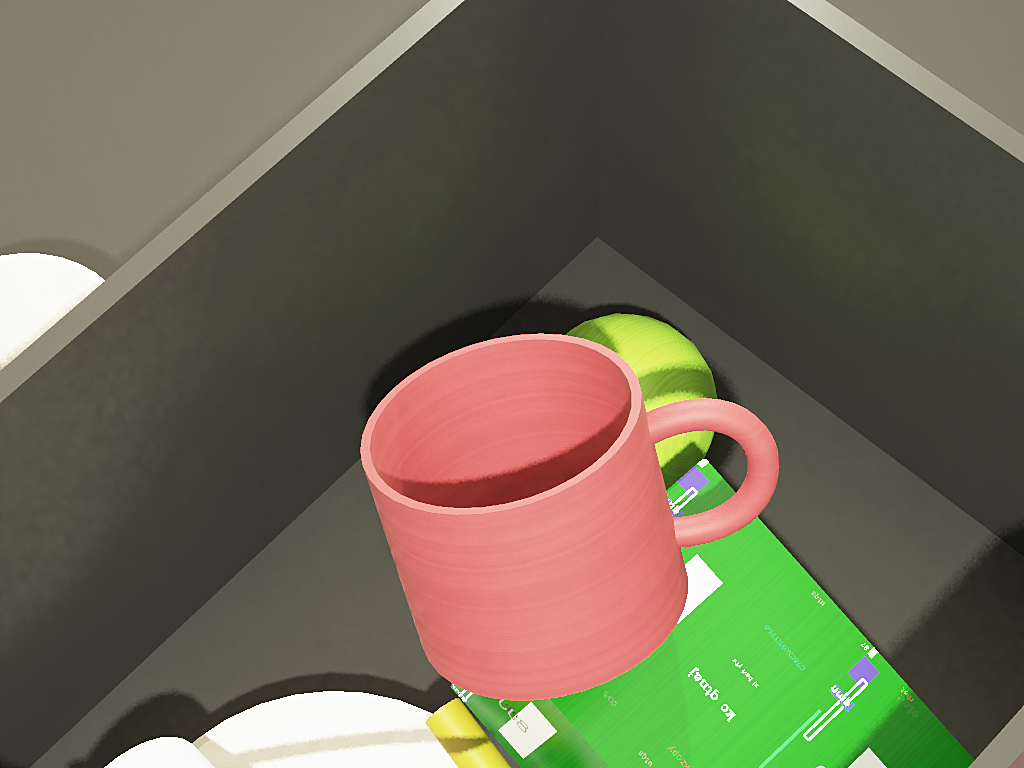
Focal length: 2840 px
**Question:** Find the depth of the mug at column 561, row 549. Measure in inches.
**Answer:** 33.4 inches

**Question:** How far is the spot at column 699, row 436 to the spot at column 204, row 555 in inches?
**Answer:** 7.2 inches

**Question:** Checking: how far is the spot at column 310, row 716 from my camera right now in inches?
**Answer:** 38.9 inches

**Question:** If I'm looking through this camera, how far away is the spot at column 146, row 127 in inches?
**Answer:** 45.8 inches

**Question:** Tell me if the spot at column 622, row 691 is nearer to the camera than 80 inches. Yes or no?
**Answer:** Yes

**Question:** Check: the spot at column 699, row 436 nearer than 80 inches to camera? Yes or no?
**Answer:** Yes

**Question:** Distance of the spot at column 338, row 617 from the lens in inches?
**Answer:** 41.2 inches

